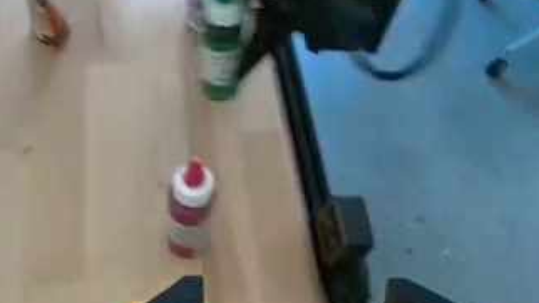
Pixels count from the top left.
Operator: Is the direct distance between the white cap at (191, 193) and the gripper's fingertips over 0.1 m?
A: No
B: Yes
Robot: B
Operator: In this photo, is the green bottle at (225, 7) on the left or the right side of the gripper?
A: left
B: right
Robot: A
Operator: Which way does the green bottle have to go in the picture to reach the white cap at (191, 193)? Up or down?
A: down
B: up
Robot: A
